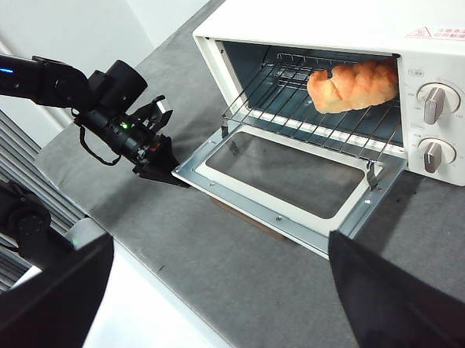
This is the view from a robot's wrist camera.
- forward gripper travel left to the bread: 319 millimeters
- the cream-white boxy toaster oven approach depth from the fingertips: 382 millimeters
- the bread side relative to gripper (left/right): right
